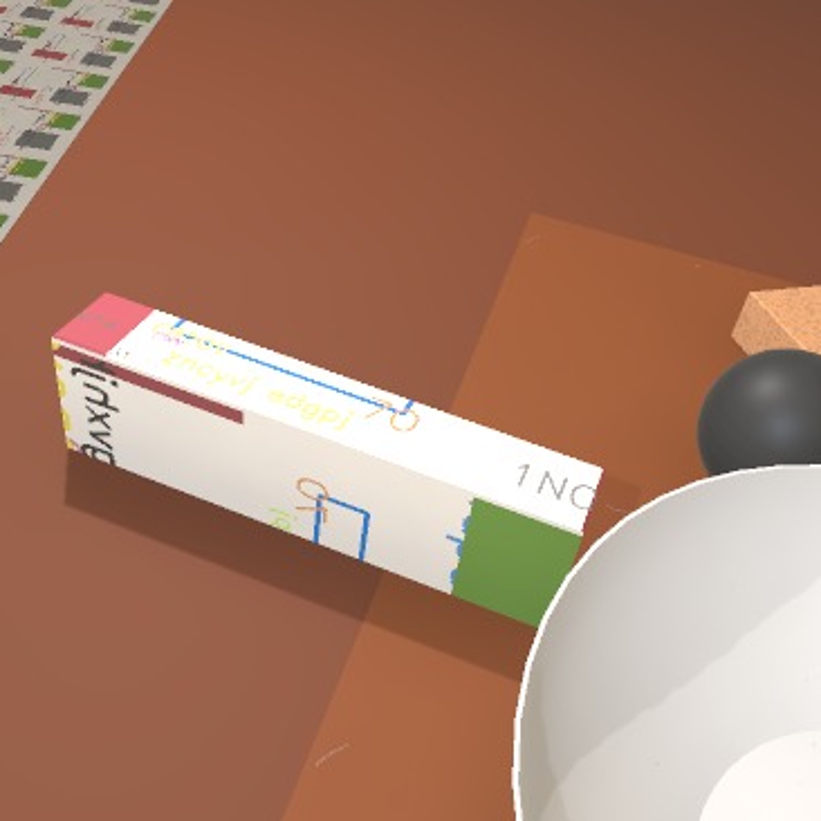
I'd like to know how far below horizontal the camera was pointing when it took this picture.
41°
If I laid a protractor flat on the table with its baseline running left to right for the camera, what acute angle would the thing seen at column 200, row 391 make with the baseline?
22°
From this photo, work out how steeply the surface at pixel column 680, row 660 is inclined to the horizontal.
39°
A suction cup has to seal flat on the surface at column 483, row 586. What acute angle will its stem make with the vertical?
90°
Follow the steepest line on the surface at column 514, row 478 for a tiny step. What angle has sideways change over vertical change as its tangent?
90°
